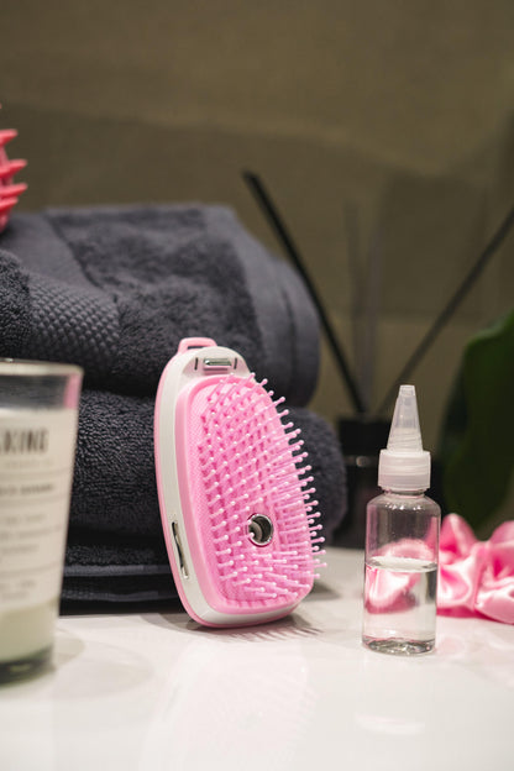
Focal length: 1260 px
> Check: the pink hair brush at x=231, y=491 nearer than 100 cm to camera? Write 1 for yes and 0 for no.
1
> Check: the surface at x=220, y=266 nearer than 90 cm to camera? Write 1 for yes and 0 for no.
1
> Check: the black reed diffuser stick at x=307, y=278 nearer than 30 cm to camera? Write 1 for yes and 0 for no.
0
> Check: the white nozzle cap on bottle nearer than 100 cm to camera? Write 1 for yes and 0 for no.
1
